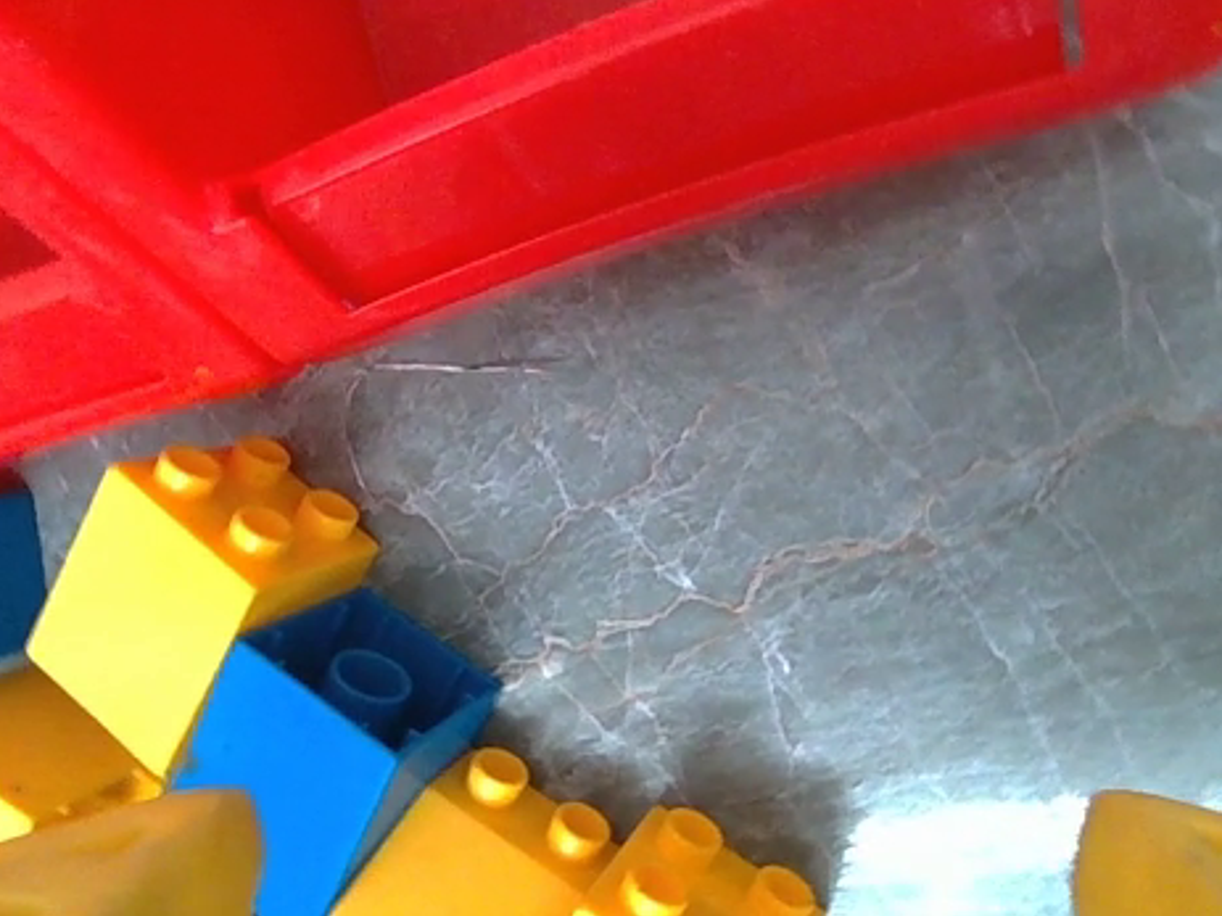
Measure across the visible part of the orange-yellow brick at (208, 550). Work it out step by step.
Physical span: about 4.9 cm
Endpoints: (68, 693), (289, 470)
Span in the image = sqrt((289 - 68)^2 + (693 - 470)^2) = 314 px
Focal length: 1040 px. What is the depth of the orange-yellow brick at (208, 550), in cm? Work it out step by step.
Distance = focal length * physical span / span in the image = 1040 * 4.9 / 314 = 16.2 cm
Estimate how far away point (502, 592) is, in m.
0.17
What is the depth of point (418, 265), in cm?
12.5
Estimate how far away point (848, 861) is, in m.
0.16
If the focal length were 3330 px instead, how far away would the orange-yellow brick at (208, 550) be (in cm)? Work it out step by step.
Distance = focal length * physical span / span in the image = 3330 * 4.9 / 314 = 52.0 cm
